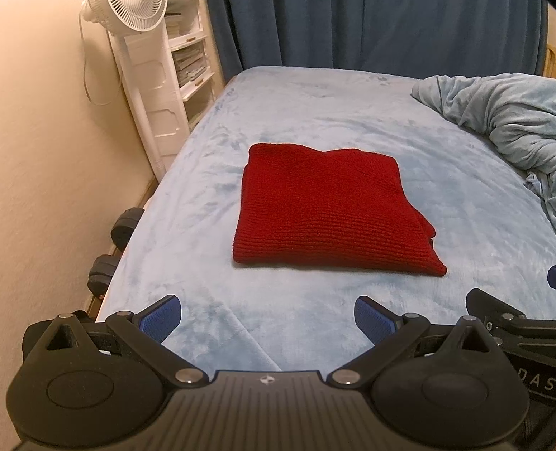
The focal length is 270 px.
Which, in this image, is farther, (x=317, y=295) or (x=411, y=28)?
(x=411, y=28)

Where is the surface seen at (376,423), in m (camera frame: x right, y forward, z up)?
(0.021, 0.041, -0.042)

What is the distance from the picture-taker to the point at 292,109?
81.9cm

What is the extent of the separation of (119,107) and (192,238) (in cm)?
87.1

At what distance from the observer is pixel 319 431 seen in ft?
0.13

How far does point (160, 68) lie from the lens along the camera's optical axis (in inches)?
33.08

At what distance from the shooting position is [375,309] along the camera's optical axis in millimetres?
118

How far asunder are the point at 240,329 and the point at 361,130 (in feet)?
2.04

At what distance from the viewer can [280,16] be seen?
3.366 ft

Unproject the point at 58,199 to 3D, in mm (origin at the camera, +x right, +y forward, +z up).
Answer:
(-693, 622, 87)

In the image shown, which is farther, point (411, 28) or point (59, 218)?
point (411, 28)

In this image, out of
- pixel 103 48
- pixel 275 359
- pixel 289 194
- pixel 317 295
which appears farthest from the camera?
pixel 103 48

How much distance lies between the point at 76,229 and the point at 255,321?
769 millimetres

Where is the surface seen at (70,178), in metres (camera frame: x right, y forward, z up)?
(-0.687, 0.674, 0.163)

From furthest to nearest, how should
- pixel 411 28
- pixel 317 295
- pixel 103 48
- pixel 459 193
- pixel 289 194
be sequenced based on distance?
pixel 411 28 → pixel 103 48 → pixel 459 193 → pixel 289 194 → pixel 317 295

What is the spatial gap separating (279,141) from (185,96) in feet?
2.04

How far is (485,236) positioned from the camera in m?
0.40

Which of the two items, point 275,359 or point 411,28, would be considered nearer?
point 275,359

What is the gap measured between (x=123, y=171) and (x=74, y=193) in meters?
0.31

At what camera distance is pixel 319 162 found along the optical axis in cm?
44.5

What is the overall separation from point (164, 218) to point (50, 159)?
527 mm

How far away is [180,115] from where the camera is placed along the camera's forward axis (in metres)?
1.01

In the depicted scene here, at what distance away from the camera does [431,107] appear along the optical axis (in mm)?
874
